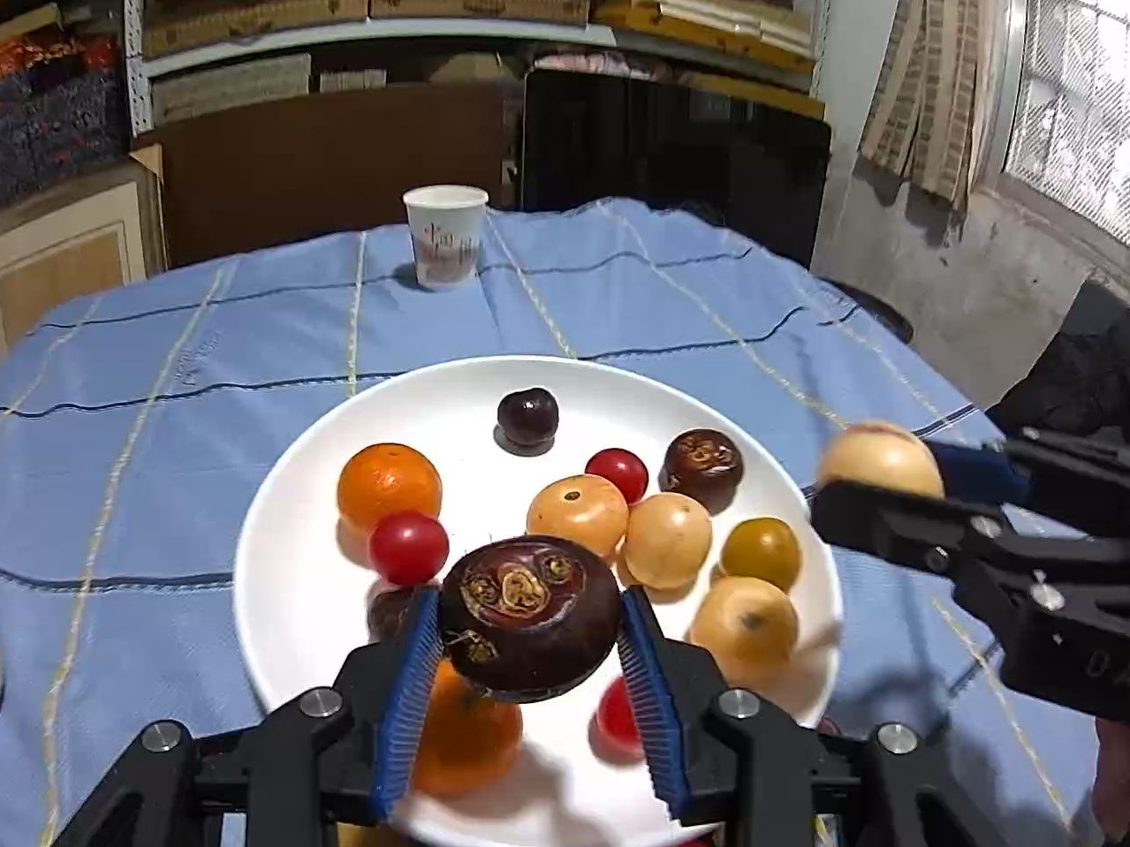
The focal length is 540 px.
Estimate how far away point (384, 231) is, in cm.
56.0
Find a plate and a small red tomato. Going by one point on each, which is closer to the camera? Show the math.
Plate: pixel (567, 804), depth ≈ 16.0 cm
Small red tomato: pixel (405, 545), depth ≈ 19.4 cm
Comparison: 16.0 < 19.4
Answer: plate
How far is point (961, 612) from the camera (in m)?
0.23
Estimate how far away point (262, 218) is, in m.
1.06
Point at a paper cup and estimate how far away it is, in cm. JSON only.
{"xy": [444, 217], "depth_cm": 41.1}
